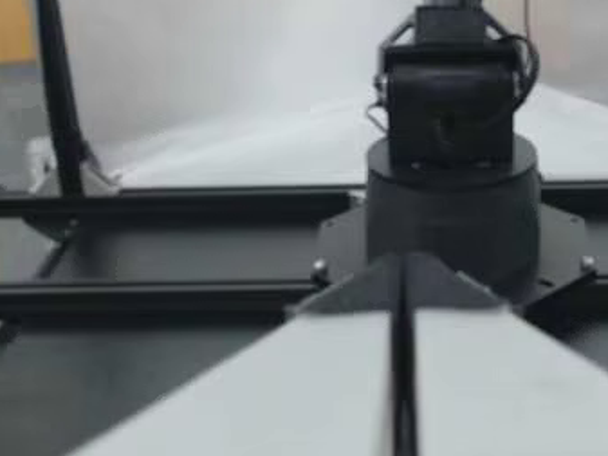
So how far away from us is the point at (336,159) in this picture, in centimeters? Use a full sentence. The point at (336,159) is at a depth of 105.4 centimeters.
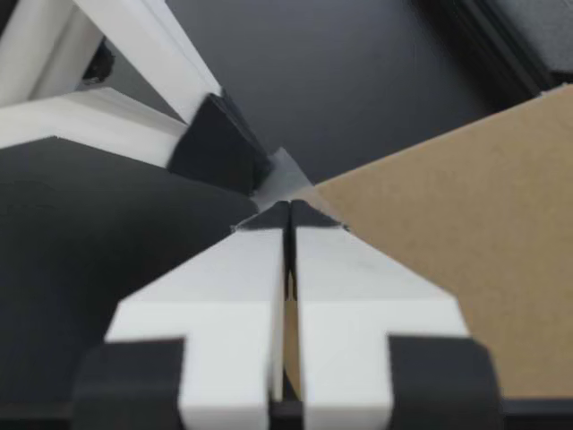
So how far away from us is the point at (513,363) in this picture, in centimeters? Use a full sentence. The point at (513,363) is at a depth of 16.2 centimeters.
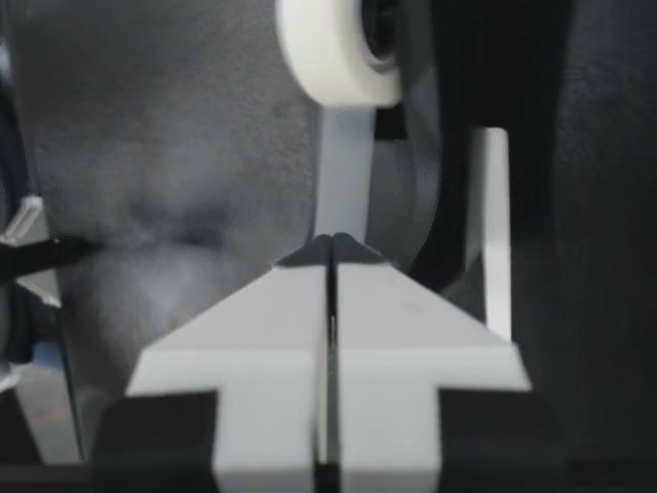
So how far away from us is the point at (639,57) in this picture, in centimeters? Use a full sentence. The point at (639,57) is at a depth of 19.6 centimeters.
